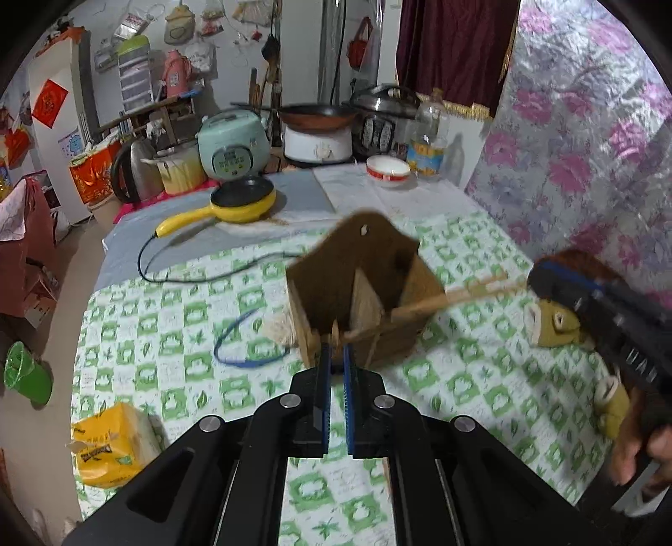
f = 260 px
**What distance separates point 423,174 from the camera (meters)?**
From where the picture was taken, point 423,174 is about 0.689 metres away.

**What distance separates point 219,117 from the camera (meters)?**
From where the picture was taken, point 219,117 is about 0.576 metres away.

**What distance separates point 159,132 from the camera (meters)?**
From where the picture was taken, point 159,132 is about 1.184 metres away.

